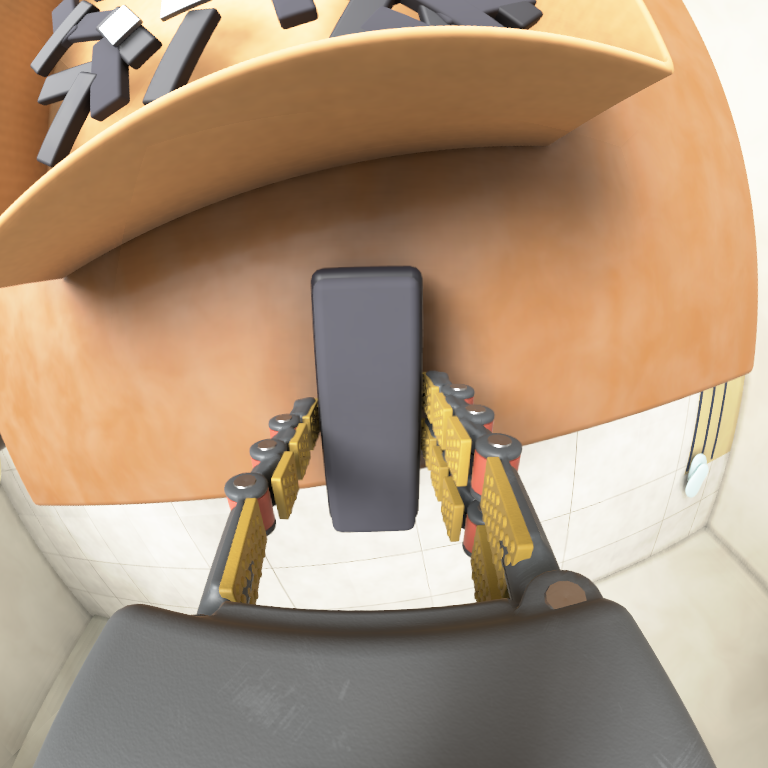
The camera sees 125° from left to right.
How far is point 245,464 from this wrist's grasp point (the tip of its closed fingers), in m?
0.104

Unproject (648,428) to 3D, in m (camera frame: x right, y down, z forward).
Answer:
(1.021, 0.172, 1.079)

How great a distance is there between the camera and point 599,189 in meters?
0.166

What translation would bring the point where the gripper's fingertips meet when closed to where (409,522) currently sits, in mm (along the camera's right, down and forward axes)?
(20, 51, 6)

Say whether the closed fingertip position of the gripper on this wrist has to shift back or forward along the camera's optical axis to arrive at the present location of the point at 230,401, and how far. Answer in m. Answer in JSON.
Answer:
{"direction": "forward", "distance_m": 0.035}

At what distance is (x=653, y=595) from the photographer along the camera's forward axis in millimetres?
1117

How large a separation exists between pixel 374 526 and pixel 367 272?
126 millimetres

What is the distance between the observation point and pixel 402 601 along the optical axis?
1.298 metres

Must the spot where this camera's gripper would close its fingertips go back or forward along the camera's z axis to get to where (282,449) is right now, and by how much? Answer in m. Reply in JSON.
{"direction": "back", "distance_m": 0.039}

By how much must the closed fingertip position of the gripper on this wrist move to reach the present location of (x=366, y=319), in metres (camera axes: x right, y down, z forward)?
(-0.001, -0.048, -0.026)

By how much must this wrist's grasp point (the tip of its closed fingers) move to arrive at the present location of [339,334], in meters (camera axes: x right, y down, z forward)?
(-0.012, -0.042, -0.024)

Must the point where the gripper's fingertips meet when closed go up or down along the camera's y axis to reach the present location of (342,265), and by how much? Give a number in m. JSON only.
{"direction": "up", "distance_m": 0.085}

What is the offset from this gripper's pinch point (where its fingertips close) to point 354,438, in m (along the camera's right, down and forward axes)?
(-0.007, 0.003, -0.010)

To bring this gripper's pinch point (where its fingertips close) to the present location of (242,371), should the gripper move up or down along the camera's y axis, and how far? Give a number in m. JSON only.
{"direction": "up", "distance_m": 0.029}

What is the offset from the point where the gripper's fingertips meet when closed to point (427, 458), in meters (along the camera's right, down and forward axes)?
(0.028, 0.015, 0.002)

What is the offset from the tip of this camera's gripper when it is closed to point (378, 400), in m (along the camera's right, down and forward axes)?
(0.004, -0.014, -0.015)

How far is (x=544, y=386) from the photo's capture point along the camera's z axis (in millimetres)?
205

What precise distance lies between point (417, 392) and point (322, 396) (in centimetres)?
4.2

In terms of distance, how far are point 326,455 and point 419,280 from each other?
92mm

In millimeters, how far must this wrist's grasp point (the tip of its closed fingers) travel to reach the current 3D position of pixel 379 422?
13
